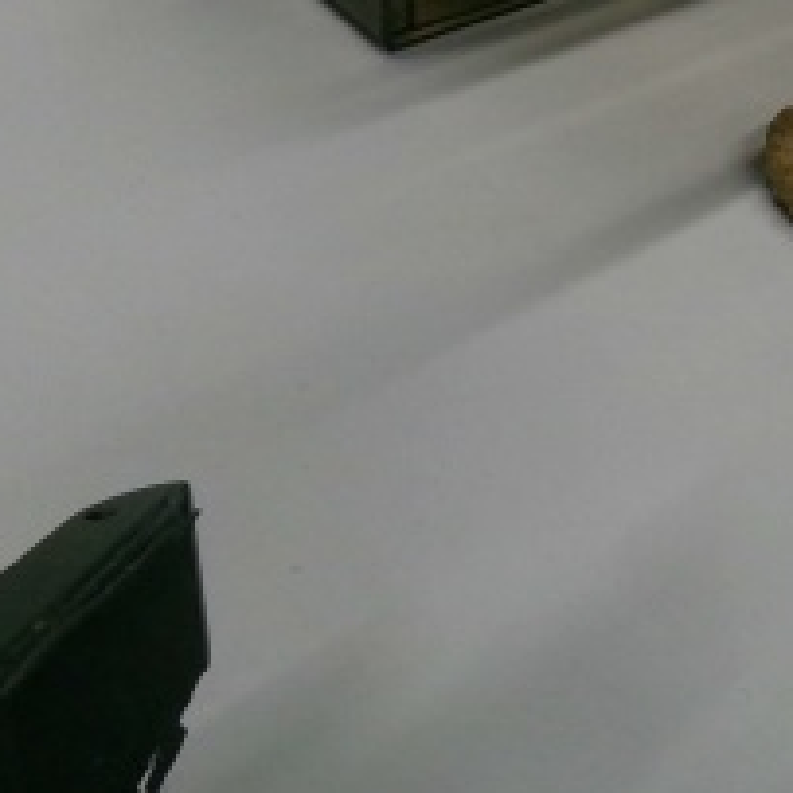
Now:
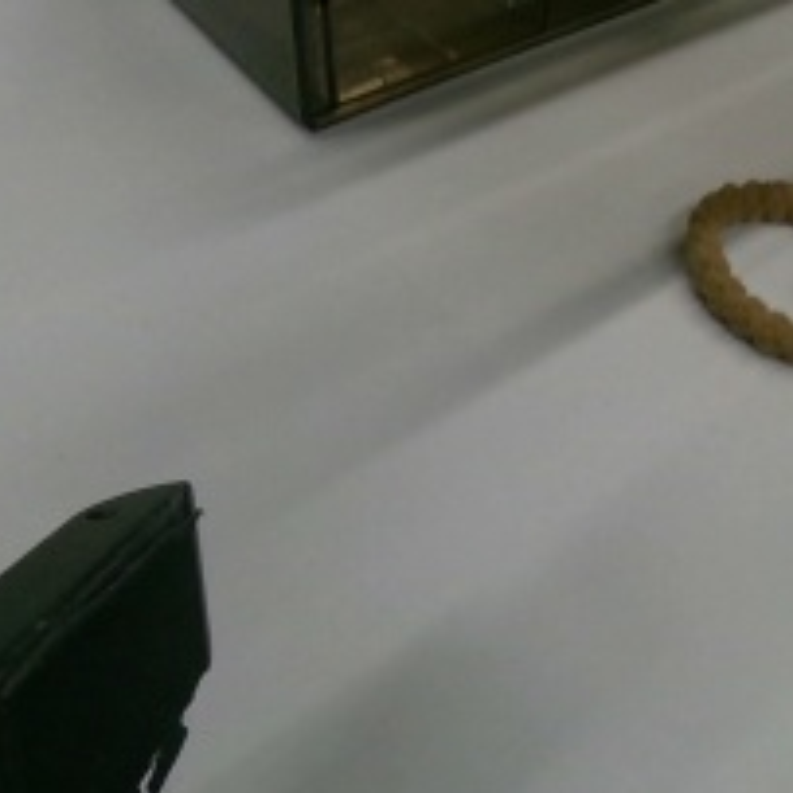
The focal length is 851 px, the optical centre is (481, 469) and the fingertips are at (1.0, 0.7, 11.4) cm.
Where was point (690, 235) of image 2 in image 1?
[769, 147]
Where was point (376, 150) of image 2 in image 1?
[455, 69]
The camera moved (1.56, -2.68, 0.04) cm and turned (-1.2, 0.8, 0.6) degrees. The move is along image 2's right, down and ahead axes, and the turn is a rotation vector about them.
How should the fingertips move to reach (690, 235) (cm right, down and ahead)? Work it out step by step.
In image 1: (769, 147)
Lens distortion: small
With the camera's turn undone = (769, 147) rotated by (1.2, -0.8, -0.6) degrees = (755, 125)
Shift in y = 125 - 235 = -110 px
Pixels from centre = 125 - 469 = -344 px
Depth = (focal length * move down - pixels from centre * move ahead) / shift = (851 * (-2.68) - (-344) * 0.04) / (-110) = (-2280.68 - (-13.76)) / (-110) = -2266.92 / (-110) = 20.6 cm
Right of the camera = (x - centre x) * depth / focal length = (690 - 481) * 20.6 / 851 = 5.1 cm
Down from the camera = (y - centre y) * depth / focal length = (235 - 469) * 20.6 / 851 = -5.7 cm
Offset = (right, down, depth) - fingertips = (5.1, -5.7, 20.6) - (1.0, 0.7, 11.4) = (4.1, -6.4, 9.2) cm
Between the fingers? no
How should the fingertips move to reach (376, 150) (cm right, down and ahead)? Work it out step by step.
In image 1: (455, 69)
Lens distortion: small
With the camera's turn undone = (455, 69) rotated by (1.2, -0.8, -0.6) degrees = (438, 47)
Shift in y = 47 - 150 = -103 px
Pixels from centre = 47 - 469 = -422 px
Depth = (focal length * move down - pixels from centre * move ahead) / shift = (851 * (-2.68) - (-422) * 0.04) / (-103) = (-2280.68 - (-16.88)) / (-103) = -2263.8 / (-103) = 22.0 cm
Right of the camera = (x - centre x) * depth / focal length = (376 - 481) * 22.0 / 851 = -2.7 cm
Down from the camera = (y - centre y) * depth / focal length = (150 - 469) * 22.0 / 851 = -8.2 cm
Offset = (right, down, depth) - fingertips = (-2.7, -8.2, 22.0) - (1.0, 0.7, 11.4) = (-3.7, -8.9, 10.6) cm
Between the fingers? no
